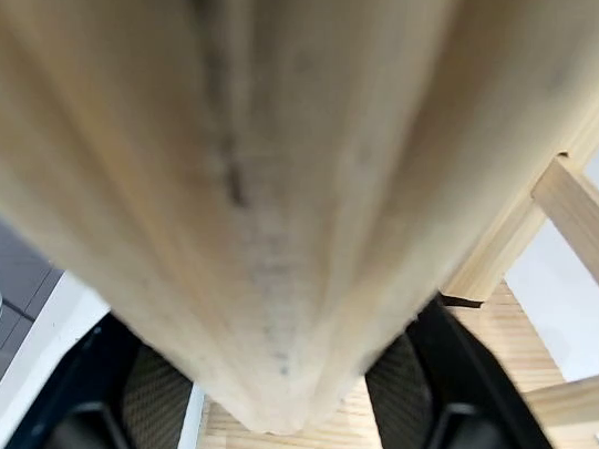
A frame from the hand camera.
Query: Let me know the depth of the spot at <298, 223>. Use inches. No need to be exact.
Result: 2
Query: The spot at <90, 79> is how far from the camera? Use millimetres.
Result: 41
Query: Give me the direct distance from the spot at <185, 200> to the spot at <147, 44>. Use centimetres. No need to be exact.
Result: 2
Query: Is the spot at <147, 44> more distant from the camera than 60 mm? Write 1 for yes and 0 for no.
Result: 0
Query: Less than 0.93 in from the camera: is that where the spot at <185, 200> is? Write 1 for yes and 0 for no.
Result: 0
